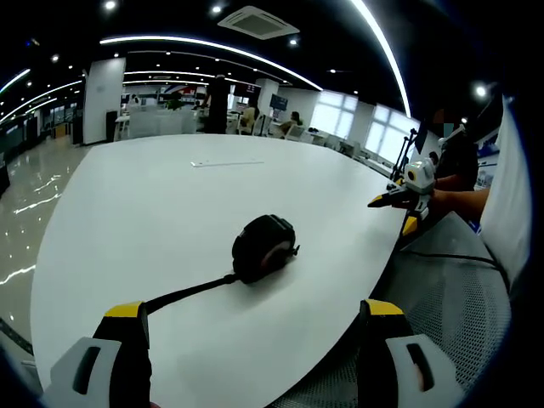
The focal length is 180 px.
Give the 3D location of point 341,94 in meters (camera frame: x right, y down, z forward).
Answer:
(2.843, -4.332, 5.011)

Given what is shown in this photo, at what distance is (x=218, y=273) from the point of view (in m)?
0.241

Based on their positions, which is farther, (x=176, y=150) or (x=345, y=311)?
(x=176, y=150)

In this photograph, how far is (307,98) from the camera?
587.4cm

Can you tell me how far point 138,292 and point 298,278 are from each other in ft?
0.758

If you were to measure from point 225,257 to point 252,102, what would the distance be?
4218 millimetres

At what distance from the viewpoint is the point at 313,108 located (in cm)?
589.7

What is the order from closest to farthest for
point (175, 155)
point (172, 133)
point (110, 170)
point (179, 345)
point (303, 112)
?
point (179, 345) < point (110, 170) < point (175, 155) < point (172, 133) < point (303, 112)

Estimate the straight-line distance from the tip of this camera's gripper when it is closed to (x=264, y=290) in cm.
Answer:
12.6

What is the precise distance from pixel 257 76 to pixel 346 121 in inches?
152.67

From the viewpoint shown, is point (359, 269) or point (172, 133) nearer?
point (359, 269)

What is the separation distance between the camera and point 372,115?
4453 mm

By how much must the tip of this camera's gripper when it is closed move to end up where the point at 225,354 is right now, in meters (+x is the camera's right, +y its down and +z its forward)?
(-0.043, 0.090, 0.031)

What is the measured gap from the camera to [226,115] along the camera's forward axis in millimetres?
3077

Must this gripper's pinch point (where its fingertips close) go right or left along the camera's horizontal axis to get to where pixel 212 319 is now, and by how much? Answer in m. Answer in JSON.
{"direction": "left", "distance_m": 0.062}

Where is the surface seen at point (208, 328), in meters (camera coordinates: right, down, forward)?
(-0.061, 0.129, 0.170)

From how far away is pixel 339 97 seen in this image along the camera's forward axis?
5095 millimetres

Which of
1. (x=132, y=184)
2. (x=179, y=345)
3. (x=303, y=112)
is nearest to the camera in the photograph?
(x=179, y=345)

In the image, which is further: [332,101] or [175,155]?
[332,101]

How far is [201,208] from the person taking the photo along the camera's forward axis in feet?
1.189

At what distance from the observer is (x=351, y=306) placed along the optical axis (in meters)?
0.228

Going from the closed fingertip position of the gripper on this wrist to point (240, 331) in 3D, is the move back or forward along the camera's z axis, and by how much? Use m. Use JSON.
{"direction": "forward", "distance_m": 0.060}

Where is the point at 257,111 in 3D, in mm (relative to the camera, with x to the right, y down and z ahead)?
(-115, -2205, 3426)

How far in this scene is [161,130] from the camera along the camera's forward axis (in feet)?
3.115

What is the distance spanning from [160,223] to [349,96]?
22.915 ft

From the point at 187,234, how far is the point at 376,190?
0.951 metres

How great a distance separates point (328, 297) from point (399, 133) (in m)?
6.111
